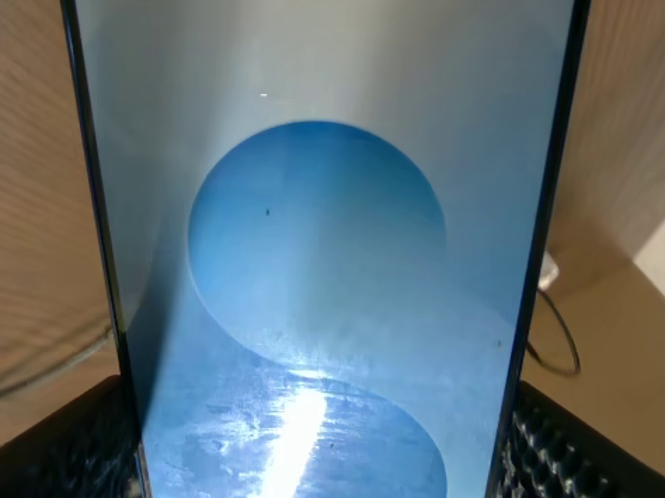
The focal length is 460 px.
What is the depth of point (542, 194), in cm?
7.5
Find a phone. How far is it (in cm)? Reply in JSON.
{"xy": [323, 131], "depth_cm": 7.4}
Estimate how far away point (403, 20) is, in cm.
6.7
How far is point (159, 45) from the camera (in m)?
0.070
